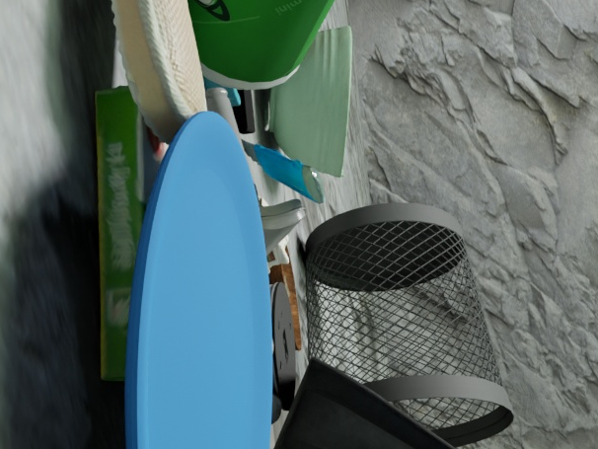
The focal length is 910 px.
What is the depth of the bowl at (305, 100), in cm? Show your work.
Edge pixels: (332, 28), (318, 172)
Real span across the view ≈ 14.4 cm
Span in the image = √((332 - 318)² + (172 - 28)²) = 145 px
Distance = focal length · real span / span in the image = 910 · 14.4 / 145 = 90.4 cm
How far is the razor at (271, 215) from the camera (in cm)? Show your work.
Edge pixels: (216, 87), (279, 244)
Real span across the view ≈ 11.3 cm
Span in the image = √((279 - 216)² + (244 - 87)²) = 169 px
Distance = focal length · real span / span in the image = 910 · 11.3 / 169 = 60.8 cm
